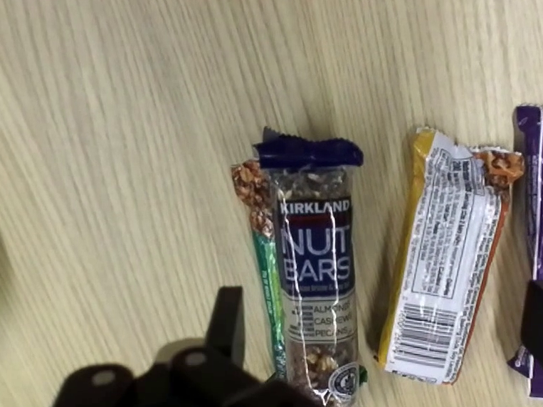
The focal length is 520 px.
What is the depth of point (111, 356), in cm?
31.0
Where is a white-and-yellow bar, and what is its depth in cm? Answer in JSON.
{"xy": [440, 257], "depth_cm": 24.5}
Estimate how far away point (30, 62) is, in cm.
25.9
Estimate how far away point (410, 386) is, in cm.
29.2
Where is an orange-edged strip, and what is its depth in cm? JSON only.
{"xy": [500, 169], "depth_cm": 23.7}
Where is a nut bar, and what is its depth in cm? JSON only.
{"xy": [317, 252], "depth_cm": 23.2}
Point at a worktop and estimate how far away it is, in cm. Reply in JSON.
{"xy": [112, 173], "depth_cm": 27.3}
